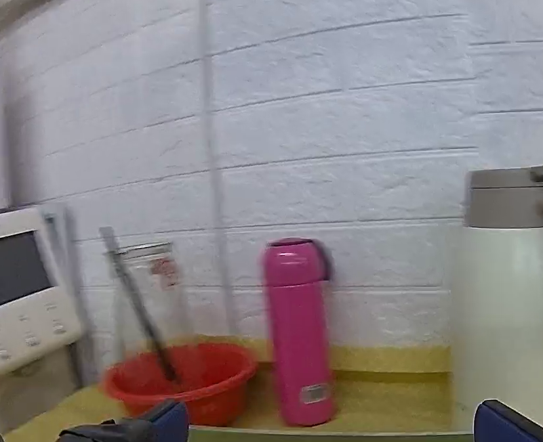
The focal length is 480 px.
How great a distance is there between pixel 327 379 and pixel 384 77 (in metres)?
0.34

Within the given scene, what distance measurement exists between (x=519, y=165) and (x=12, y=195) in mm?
833

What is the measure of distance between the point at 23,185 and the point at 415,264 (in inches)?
27.12

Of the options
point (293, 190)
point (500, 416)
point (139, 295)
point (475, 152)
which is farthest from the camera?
point (293, 190)

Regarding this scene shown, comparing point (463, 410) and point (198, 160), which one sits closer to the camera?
point (463, 410)

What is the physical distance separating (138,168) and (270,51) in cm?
25.3

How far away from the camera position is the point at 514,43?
45.5cm

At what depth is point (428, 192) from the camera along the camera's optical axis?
515 millimetres

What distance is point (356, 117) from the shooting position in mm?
542

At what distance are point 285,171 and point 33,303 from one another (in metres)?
0.43

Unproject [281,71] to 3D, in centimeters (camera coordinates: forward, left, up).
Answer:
(57.8, -0.8, 18.2)

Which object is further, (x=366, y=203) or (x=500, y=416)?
(x=366, y=203)

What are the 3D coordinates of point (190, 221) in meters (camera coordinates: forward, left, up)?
(0.656, 0.109, 0.000)

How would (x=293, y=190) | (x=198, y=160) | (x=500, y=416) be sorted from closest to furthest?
(x=500, y=416)
(x=293, y=190)
(x=198, y=160)

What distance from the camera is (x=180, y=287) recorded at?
544 millimetres

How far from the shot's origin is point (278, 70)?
1.901 ft

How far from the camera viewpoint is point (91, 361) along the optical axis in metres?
0.78

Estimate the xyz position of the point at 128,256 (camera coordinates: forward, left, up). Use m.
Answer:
(0.520, 0.157, -0.036)

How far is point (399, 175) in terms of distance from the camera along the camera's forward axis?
20.74 inches

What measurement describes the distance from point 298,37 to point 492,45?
0.23 m

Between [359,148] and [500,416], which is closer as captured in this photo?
[500,416]

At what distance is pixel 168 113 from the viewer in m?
0.66

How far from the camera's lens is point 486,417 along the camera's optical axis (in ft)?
0.37
